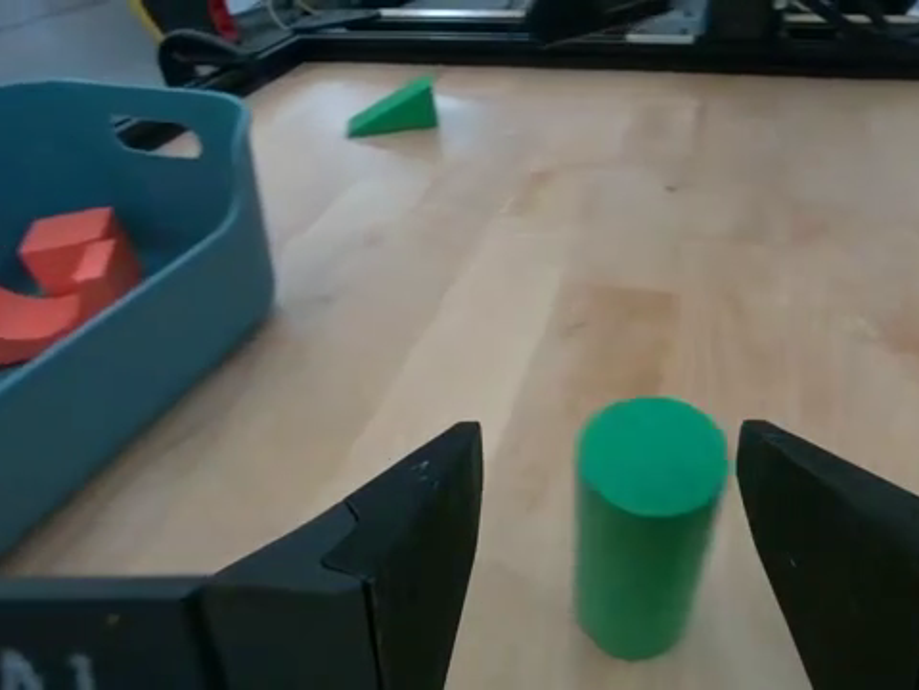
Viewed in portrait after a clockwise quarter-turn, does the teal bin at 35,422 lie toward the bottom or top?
Top.

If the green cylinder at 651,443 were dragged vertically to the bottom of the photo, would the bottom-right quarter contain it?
Yes.

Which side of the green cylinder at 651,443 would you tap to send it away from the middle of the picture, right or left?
Left.

